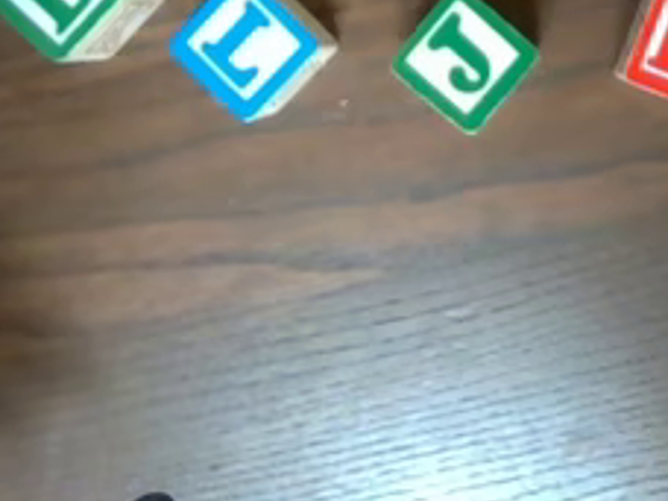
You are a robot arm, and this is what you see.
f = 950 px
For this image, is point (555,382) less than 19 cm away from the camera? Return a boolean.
false
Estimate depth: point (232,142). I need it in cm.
30 cm
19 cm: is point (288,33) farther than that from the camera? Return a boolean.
true
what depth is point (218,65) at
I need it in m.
0.27 m
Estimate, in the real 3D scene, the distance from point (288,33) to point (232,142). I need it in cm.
5 cm
